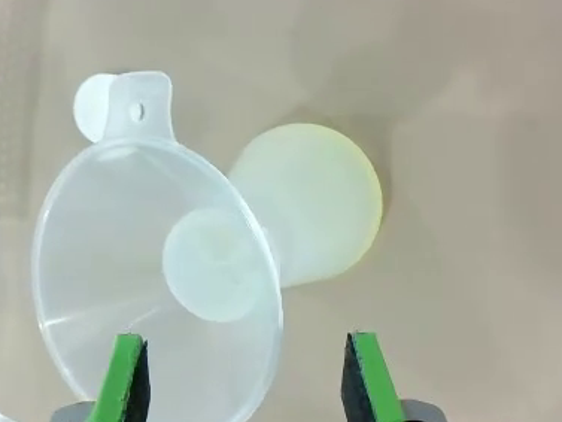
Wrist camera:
camera-nearest of the surface at column 148, row 35 and the surface at column 424, row 419: surface at column 424, row 419
the surface at column 515, row 287 range from camera (centimetres): 33.5
the surface at column 394, row 231 z-depth (centimetres): 35.0
larger camera distance the surface at column 39, row 375 or the surface at column 255, row 288: surface at column 39, row 375
the surface at column 134, row 410 distance from viewpoint (centimetres): 11.6
